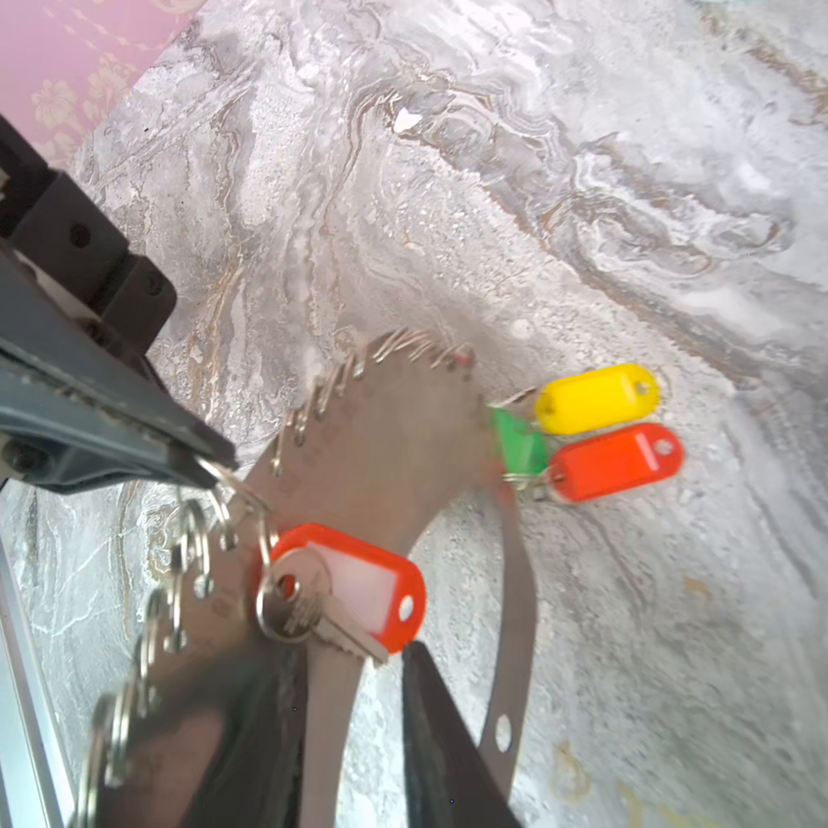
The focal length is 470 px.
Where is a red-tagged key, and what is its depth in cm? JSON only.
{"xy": [344, 595], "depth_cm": 9.8}
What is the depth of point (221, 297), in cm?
32.7
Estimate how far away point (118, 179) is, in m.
0.457
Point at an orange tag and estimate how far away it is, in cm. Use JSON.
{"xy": [617, 463], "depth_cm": 17.6}
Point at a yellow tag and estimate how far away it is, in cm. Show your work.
Position in the image: (599, 397)
Opposite edges: (590, 372), (603, 428)
Size in pixels = sqrt((603 - 590)**2 + (428 - 372)**2) = 57 px
True size ~ 2.2 cm
Depth = focal length * true size / size in pixels = 470 * 2.2 / 57 = 18.1 cm
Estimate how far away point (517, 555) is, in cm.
18.7
